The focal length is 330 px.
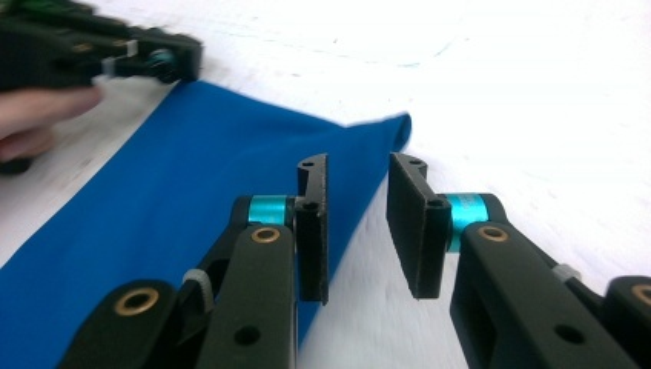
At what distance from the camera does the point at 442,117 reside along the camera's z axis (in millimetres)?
187

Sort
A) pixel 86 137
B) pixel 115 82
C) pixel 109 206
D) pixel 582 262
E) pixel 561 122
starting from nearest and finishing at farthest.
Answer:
pixel 582 262
pixel 561 122
pixel 109 206
pixel 86 137
pixel 115 82

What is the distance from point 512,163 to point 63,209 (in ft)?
0.835

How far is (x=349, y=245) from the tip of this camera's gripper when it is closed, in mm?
53

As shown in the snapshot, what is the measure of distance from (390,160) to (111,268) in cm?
15.5

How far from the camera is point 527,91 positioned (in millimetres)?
185

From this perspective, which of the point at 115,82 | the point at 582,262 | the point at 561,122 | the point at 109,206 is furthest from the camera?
the point at 115,82

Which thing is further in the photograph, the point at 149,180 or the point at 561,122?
the point at 149,180

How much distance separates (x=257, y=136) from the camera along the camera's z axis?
198 millimetres

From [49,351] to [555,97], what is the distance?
0.287 metres

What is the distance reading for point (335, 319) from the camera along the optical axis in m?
0.145

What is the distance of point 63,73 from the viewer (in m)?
0.180

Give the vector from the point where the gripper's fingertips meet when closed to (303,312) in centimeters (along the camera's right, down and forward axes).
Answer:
(-1.8, 5.0, 3.3)

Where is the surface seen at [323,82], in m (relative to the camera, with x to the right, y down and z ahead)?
(-0.001, -0.066, 0.216)

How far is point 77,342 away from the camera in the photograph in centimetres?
4.9

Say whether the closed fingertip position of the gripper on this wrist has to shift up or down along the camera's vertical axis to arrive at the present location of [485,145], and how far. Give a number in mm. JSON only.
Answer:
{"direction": "up", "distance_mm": 27}

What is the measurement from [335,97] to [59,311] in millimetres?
189

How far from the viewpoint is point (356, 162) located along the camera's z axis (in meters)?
0.175

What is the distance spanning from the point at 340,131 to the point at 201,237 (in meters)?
0.093

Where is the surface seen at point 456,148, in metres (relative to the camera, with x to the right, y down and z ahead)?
(0.070, -0.019, 0.176)

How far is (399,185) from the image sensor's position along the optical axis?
10.3 cm

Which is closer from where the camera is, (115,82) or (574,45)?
(574,45)

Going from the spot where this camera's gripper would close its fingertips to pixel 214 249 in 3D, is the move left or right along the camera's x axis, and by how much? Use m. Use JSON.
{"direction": "left", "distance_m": 0.034}

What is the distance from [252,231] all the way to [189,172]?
139mm

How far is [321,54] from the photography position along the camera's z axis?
0.752 ft

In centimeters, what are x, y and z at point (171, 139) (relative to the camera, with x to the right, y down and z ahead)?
(-9.8, -2.8, 21.1)

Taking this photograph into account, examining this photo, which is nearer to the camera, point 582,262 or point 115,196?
point 582,262
